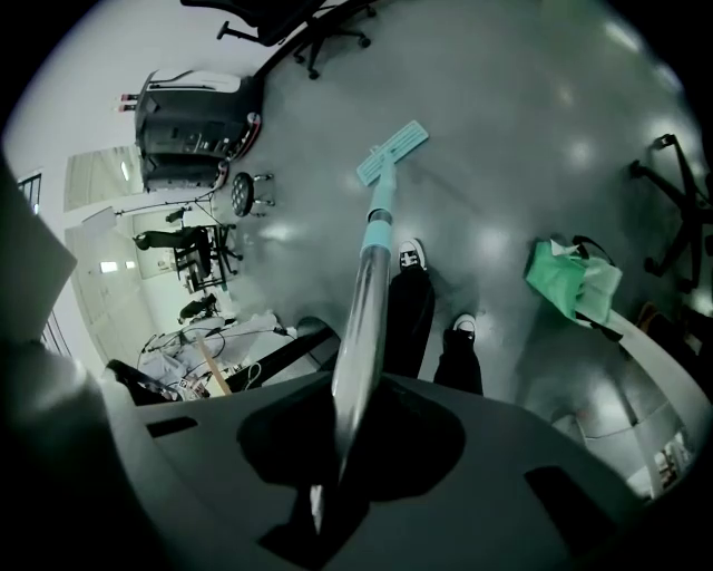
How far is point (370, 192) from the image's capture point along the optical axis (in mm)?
741

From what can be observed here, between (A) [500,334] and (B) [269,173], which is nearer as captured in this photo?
(A) [500,334]

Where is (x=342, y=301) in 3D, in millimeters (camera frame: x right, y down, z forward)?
(-86, 95, 1024)

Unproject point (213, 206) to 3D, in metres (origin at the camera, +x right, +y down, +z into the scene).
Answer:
(-2.275, -1.262, 2.047)

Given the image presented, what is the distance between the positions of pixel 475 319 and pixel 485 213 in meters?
0.43

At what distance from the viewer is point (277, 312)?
5.076ft

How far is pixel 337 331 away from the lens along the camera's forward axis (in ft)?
3.72

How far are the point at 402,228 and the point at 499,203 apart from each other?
1.327 feet

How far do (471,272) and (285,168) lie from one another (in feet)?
4.27

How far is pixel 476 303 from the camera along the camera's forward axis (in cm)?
61.6

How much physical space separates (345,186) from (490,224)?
69.2 centimetres

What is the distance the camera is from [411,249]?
0.68 m

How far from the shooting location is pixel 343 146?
0.74 metres

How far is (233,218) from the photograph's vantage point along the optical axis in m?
1.66

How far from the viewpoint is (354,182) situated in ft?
2.52

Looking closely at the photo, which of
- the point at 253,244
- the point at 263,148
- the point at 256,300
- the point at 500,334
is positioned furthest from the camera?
the point at 256,300

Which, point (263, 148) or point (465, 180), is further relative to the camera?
point (263, 148)

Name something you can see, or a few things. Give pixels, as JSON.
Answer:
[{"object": "green bag", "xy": [574, 281]}, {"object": "silver handle", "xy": [365, 301]}]
